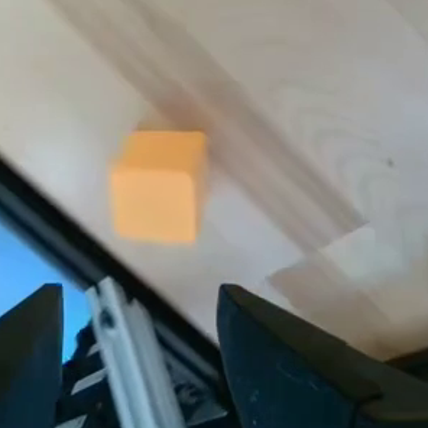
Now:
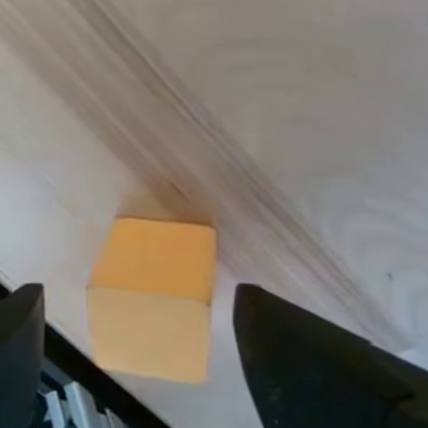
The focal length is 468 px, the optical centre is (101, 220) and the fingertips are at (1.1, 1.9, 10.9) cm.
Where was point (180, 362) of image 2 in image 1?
[174, 226]
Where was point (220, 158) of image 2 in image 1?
[206, 77]
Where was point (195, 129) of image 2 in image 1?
[187, 56]
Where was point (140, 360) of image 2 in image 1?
[146, 229]
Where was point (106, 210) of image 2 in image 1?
[125, 127]
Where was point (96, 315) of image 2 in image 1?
[114, 192]
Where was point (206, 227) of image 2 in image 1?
[198, 132]
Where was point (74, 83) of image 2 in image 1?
[96, 27]
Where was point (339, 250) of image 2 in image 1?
[300, 146]
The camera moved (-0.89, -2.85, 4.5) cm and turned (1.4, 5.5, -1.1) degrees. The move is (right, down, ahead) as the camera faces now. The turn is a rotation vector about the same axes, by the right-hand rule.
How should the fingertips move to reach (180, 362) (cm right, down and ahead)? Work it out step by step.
Match in image 1: (174, 226)
Lens distortion: small
Without the rotation = (174, 226) rotated by (-1.4, -5.5, 1.1) degrees = (128, 238)
Parallax in y = 238 − 362 = -124 px
Pixels from centre = 238 − 220 = 18 px
Depth = (focal length × move down − pixels from centre × move ahead) / parallax = (468 × (-2.85) − 18 × 4.5) / (-124) = (-1333.8 − 81) / (-124) = -1414.8 / (-124) = 11.4 cm
Right of the camera = (x − centre x) × depth / focal length = (180 − 101) × 11.4 / 468 = 1.9 cm
Down from the camera = (y − centre y) × depth / focal length = (362 − 220) × 11.4 / 468 = 3.5 cm
Offset = (right, down, depth) − fingertips = (1.9, 3.5, 11.4) − (1.1, 1.9, 10.9) = (0.8, 1.6, 0.5) cm
Between the fingers? maybe
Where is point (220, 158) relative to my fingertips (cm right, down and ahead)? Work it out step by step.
Match in image 1: (206, 77)
Lens distortion: small
Without the rotation = (206, 77) rotated by (-1.4, -5.5, 1.1) degrees = (162, 93)
Parallax in y = 93 − 158 = -65 px
Pixels from centre = 93 − 220 = -127 px
Depth = (focal length × move down − pixels from centre × move ahead) / parallax = (468 × (-2.85) − (-127) × 4.5) / (-65) = (-1333.8 − (-571.5)) / (-65) = -762.3 / (-65) = 11.7 cm
Right of the camera = (x − centre x) × depth / focal length = (220 − 101) × 11.7 / 468 = 3.0 cm
Down from the camera = (y − centre y) × depth / focal length = (158 − 220) × 11.7 / 468 = -1.6 cm
Offset = (right, down, depth) − fingertips = (3.0, -1.6, 11.7) − (1.1, 1.9, 10.9) = (1.9, -3.5, 0.8) cm
Between the fingers? no
